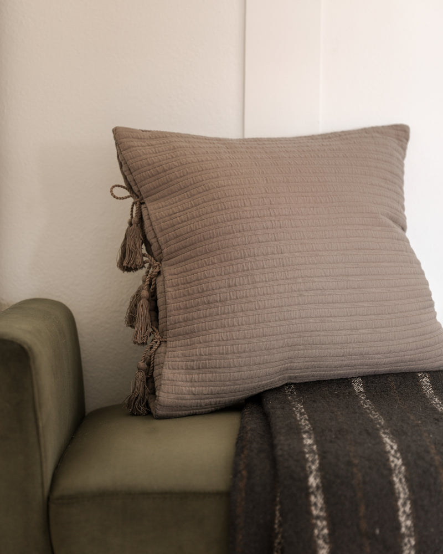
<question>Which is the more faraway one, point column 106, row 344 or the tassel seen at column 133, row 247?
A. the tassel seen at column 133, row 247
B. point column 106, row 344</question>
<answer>B.</answer>
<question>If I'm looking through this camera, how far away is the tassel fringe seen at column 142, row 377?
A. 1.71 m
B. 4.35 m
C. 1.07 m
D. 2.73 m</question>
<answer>C.</answer>
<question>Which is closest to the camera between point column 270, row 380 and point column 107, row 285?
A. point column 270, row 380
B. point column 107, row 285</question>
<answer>A.</answer>
